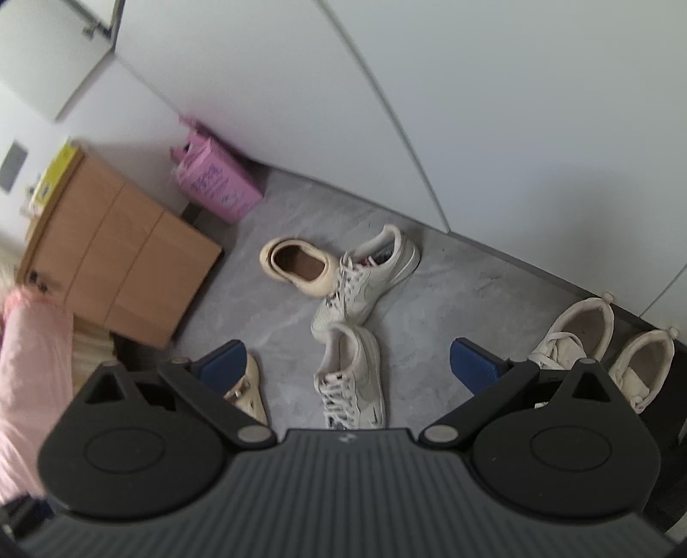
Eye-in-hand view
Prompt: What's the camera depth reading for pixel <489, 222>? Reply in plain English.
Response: The estimated depth of pixel <489, 222> from the camera is 411 millimetres.

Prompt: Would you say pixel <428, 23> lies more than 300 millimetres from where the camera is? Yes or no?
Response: No.

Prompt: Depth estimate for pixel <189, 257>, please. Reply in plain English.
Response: From where the picture was taken, pixel <189, 257> is about 866 millimetres away.

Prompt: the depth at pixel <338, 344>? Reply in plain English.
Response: The z-distance from the camera to pixel <338, 344> is 572 millimetres.

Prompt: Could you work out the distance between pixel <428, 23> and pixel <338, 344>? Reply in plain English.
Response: Measured point to point, pixel <428, 23> and pixel <338, 344> are 509 millimetres apart.

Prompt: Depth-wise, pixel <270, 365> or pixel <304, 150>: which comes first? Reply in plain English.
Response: Out of pixel <270, 365> and pixel <304, 150>, closest to the camera is pixel <304, 150>.

